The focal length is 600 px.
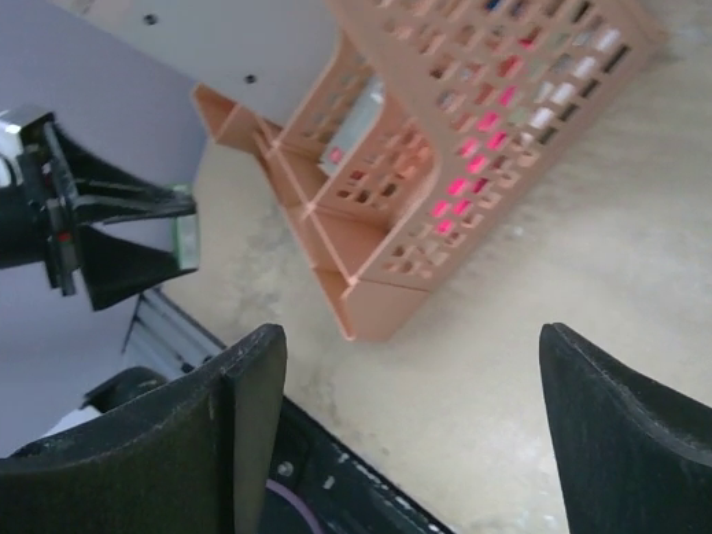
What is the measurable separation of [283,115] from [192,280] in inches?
11.80

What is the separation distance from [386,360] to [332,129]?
20.8 centimetres

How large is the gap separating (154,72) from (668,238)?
62.8 centimetres

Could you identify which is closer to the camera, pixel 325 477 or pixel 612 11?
pixel 612 11

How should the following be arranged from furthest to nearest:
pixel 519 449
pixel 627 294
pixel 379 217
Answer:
pixel 379 217
pixel 519 449
pixel 627 294

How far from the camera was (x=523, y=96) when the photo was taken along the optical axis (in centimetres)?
36.1

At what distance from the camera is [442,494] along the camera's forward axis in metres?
0.456

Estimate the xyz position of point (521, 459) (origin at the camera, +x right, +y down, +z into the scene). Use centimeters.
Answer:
(11.8, 13.7, 41.3)

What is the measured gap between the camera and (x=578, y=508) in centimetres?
11.2

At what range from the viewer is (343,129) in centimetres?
50.5

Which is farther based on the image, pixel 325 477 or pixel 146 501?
pixel 325 477

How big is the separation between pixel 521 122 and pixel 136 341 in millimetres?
634

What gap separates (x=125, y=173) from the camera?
445mm

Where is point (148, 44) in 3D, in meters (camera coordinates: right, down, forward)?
(-0.157, -0.170, 0.475)

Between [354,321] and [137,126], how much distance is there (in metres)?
0.448

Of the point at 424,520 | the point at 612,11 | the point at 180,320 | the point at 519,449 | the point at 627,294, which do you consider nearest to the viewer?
the point at 612,11

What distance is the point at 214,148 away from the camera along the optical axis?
76.2 centimetres

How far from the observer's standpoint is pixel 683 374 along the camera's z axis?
343 mm

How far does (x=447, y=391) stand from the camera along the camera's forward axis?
466 mm

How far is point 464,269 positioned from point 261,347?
359 mm

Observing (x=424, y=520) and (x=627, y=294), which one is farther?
(x=424, y=520)

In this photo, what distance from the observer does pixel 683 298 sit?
13.75 inches

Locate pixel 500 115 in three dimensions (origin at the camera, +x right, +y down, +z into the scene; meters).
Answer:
(0.091, -0.095, 0.368)
